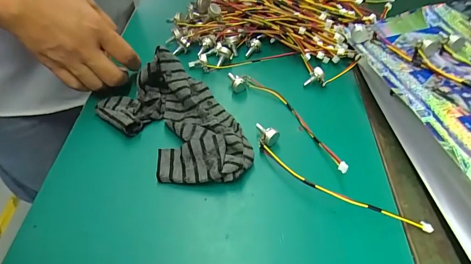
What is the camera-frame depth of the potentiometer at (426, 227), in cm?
25.9
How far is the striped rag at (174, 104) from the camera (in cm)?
29.5
